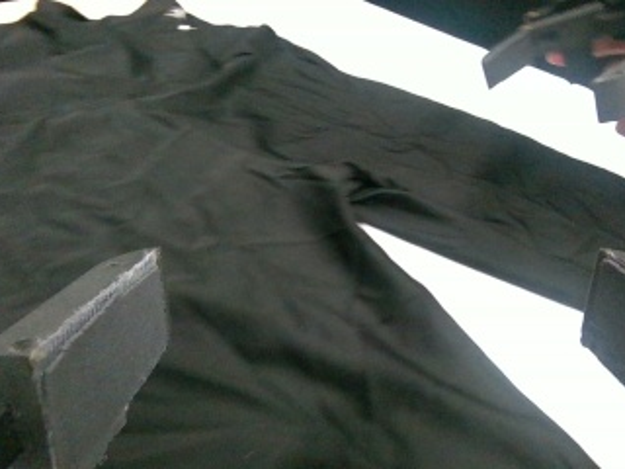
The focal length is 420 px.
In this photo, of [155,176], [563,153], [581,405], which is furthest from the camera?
[563,153]

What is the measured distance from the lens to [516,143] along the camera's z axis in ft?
1.137

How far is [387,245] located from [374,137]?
0.362ft

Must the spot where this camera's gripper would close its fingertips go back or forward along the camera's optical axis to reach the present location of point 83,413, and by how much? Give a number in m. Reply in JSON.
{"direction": "back", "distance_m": 0.050}

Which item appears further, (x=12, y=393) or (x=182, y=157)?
(x=182, y=157)

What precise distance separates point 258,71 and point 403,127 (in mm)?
130

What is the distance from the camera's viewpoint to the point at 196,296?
19.4cm

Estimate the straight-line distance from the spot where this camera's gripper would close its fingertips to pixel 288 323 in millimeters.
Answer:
91

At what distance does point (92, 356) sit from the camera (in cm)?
6.4

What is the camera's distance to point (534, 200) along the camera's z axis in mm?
292

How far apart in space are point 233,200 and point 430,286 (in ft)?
0.387

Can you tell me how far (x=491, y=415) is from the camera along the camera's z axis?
17.6 centimetres

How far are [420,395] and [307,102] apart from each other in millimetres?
240

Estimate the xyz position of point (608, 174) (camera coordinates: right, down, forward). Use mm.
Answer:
(247, -50, 336)

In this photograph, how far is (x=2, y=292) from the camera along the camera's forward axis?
184mm

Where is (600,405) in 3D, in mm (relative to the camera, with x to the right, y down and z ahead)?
(133, 79, 186)

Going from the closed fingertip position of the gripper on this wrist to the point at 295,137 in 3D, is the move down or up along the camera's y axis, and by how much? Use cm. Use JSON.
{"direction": "up", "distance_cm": 7.5}

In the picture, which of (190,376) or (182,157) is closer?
(190,376)

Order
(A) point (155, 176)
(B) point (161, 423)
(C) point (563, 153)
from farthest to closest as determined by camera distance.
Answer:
(C) point (563, 153) → (A) point (155, 176) → (B) point (161, 423)

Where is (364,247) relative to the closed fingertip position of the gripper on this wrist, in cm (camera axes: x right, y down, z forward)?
(1.1, 0.0, 11.6)

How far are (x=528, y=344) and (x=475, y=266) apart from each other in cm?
5.1

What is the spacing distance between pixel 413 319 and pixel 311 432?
0.237ft

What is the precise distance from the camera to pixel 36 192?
22.3 cm

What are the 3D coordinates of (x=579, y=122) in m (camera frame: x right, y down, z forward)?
(0.264, -0.111, 0.400)

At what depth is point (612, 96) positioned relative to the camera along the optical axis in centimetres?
19.0

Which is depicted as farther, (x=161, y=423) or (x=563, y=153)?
(x=563, y=153)

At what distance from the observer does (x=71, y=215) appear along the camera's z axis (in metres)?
0.216
